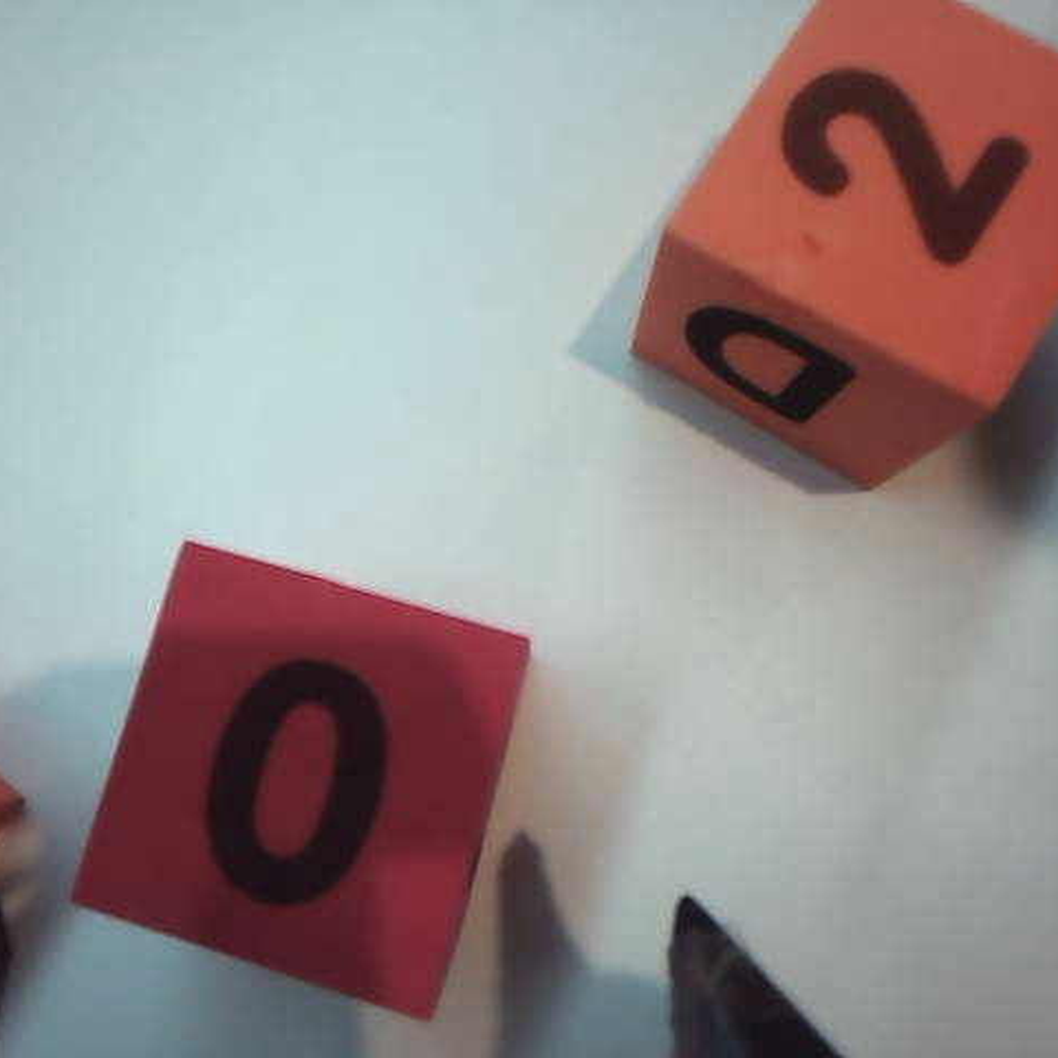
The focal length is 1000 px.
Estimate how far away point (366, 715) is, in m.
0.133
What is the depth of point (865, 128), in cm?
14.0
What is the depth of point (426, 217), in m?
0.199
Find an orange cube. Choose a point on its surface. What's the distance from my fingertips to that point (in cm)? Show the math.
Where the fingertips would meet: pixel (331, 932), depth ≈ 9.5 cm
Orange cube: pixel (873, 252), depth ≈ 13.7 cm
Ahead = object depth - fingertip depth = 13.7 - 9.5 = 4.2 cm
Right of the fingertips ≈ 7.0 cm
Down from the fingertips ≈ -7.6 cm
Distance = √(ahead² + right² + down²) = √(4.2² + 7.0² + (-7.6)²) = 11.2 cm
